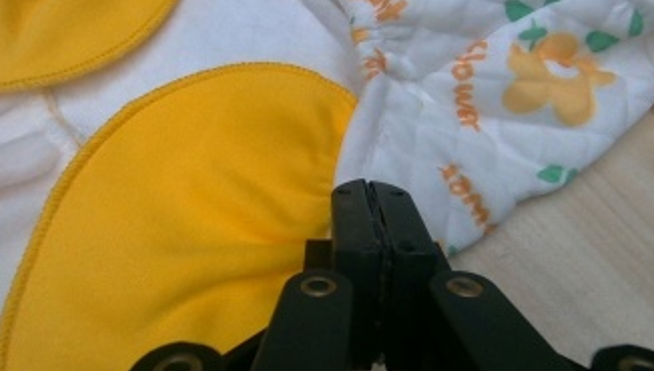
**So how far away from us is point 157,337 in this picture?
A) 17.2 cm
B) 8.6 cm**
B)

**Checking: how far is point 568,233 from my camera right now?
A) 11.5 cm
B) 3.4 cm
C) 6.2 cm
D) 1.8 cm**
A)

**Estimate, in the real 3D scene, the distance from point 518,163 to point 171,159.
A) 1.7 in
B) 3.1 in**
B)

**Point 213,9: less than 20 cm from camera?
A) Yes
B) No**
A)

